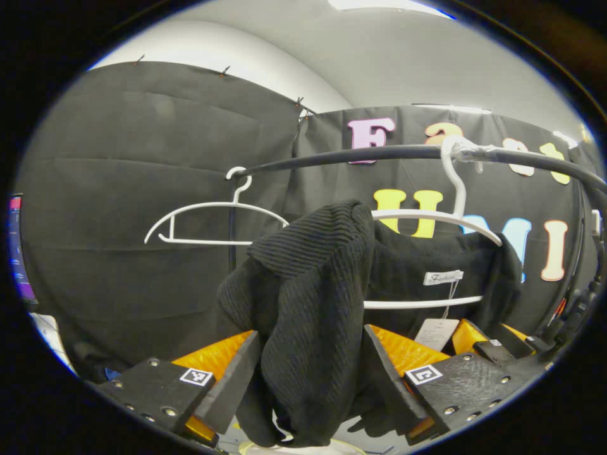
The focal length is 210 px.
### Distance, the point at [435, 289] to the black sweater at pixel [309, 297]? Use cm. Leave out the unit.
15.5

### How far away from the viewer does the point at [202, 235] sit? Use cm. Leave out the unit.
84.2

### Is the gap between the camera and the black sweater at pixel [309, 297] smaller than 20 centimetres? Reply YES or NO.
YES

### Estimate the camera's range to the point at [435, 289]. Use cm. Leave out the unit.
17.3

